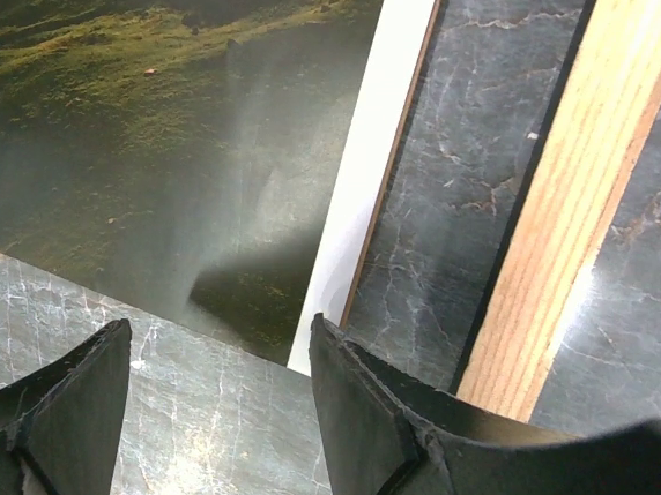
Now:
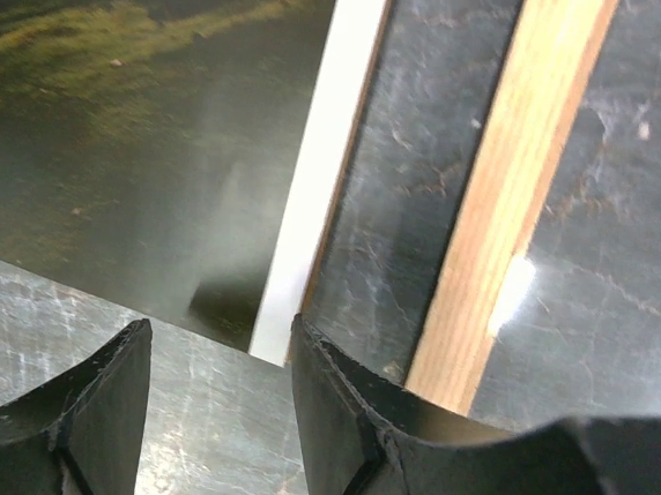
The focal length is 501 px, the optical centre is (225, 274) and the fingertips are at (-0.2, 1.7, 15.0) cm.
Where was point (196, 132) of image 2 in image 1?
[231, 143]
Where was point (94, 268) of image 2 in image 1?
[129, 278]
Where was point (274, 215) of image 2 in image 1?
[312, 229]
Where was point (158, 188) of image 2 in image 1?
[193, 199]
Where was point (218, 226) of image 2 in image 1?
[254, 239]
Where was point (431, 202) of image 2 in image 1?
[480, 220]
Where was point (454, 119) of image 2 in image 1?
[509, 130]
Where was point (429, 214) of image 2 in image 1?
[478, 232]
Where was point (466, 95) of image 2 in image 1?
[523, 104]
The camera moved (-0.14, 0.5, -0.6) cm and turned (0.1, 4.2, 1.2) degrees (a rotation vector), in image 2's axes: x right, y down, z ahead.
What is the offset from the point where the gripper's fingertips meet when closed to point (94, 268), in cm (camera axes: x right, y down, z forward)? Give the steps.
In image 1: (129, 278)
Lens distortion: small
Without the rotation = (129, 278) rotated by (-0.1, -4.2, -1.2) degrees = (90, 281)
Shift in y = 281 - 268 = 13 px
Pixels from centre = 281 - 274 = 7 px
Depth = (focal length · move down - pixels from centre · move ahead) / shift = (501 · 0.5 - 7 · (-0.6)) / 13 = (250.5 - (-4.2)) / 13 = 254.7 / 13 = 19.6 cm
Right of the camera = (x - centre x) · depth / focal length = (94 - 225) · 19.6 / 501 = -5.1 cm
Down from the camera = (y - centre y) · depth / focal length = (268 - 274) · 19.6 / 501 = -0.2 cm
From the fingertips = (right, down, depth) - fingertips = (-5.1, -0.2, 19.6) - (-0.2, 1.7, 15.0) = (-4.9, -1.9, 4.6) cm
If I closed now, would that point be between the fingertips? no
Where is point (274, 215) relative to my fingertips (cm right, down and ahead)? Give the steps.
In image 1: (312, 229)
Lens distortion: small
Without the rotation = (312, 229) rotated by (-0.1, -4.2, -1.2) degrees = (274, 229)
Shift in y = 229 - 215 = 14 px
Pixels from centre = 229 - 274 = -45 px
Depth = (focal length · move down - pixels from centre · move ahead) / shift = (501 · 0.5 - (-45) · (-0.6)) / 14 = (250.5 - 27) / 14 = 223.5 / 14 = 16.0 cm
Right of the camera = (x - centre x) · depth / focal length = (274 - 225) · 16.0 / 501 = 1.6 cm
Down from the camera = (y - centre y) · depth / focal length = (215 - 274) · 16.0 / 501 = -1.9 cm
From the fingertips = (right, down, depth) - fingertips = (1.6, -1.9, 16.0) - (-0.2, 1.7, 15.0) = (1.8, -3.6, 1.0) cm
If I closed now, would that point be between the fingertips? no
